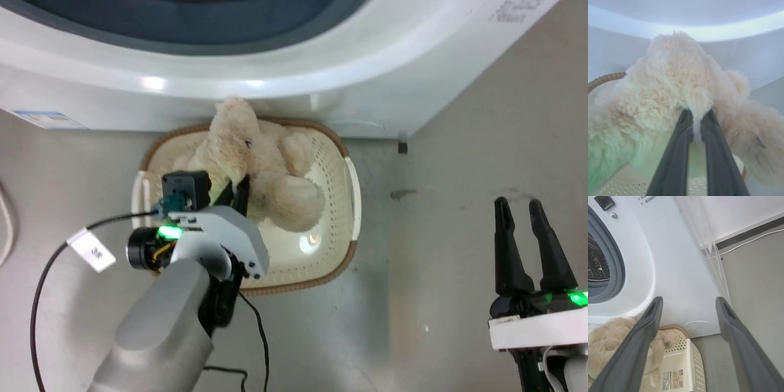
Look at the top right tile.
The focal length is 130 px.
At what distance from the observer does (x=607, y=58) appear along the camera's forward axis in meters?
0.246

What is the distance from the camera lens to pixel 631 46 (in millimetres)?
209

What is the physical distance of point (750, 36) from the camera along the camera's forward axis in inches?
6.60

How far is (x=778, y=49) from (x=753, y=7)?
0.080 m

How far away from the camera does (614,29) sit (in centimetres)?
17.9

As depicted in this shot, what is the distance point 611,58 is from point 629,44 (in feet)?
0.206

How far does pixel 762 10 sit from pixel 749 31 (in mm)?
28

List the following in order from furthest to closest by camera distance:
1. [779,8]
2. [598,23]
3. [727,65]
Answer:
[727,65], [598,23], [779,8]

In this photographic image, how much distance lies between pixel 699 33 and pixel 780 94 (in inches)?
19.39

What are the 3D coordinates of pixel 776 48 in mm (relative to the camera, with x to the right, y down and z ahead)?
(136, -76, 184)

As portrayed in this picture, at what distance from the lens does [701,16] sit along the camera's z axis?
0.166m

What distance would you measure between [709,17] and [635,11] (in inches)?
3.65

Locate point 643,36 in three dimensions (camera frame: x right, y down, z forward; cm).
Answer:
(-5.9, -8.4, 18.6)

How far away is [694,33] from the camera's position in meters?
0.181

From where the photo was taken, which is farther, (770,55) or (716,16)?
(770,55)

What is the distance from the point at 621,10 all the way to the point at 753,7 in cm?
16.0

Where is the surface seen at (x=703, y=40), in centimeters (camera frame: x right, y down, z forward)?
(2.4, -8.1, 18.3)

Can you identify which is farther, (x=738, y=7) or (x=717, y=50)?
(x=717, y=50)

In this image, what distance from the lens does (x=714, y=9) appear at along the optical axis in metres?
0.155

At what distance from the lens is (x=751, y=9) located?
0.149 meters

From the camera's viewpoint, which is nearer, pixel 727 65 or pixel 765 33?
pixel 765 33

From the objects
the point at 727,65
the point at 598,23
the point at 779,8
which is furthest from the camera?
the point at 727,65

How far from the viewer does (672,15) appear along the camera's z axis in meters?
0.169
